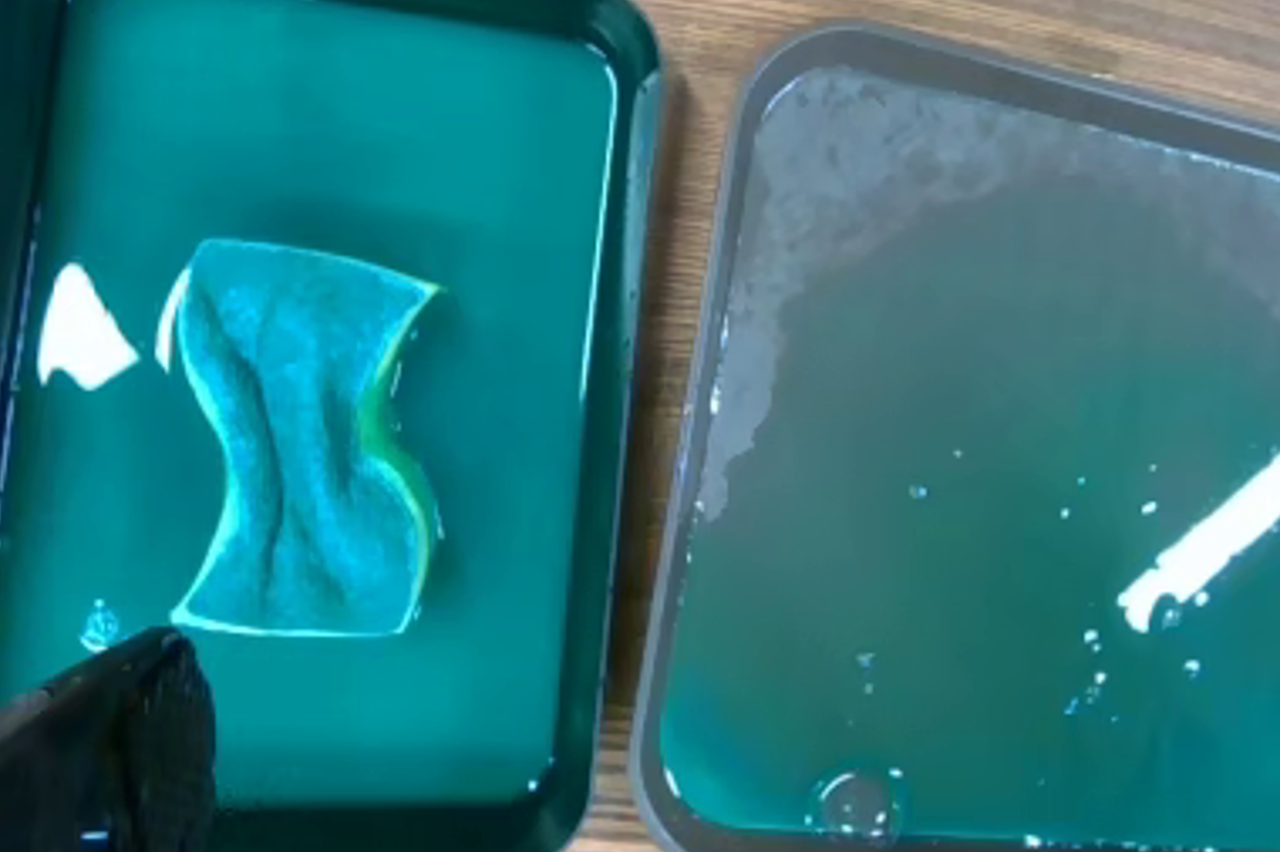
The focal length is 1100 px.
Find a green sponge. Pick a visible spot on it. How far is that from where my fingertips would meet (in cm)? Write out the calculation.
Where the fingertips would meet: pixel (745, 687), depth ~ 9.5 cm
Green sponge: pixel (294, 314), depth ~ 31.6 cm
Ahead = object depth - fingertip depth = 31.6 - 9.5 = 22.1 cm
Right of the fingertips ~ -13.3 cm
Down from the fingertips ~ -3.0 cm
Distance = sqrt(ahead**2 + right**2 + down**2) = sqrt(22.1**2 + (-13.3)**2 + (-3.0)**2) = 26.0 cm
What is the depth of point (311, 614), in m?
0.31
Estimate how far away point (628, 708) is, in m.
0.36
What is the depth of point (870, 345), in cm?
39.5
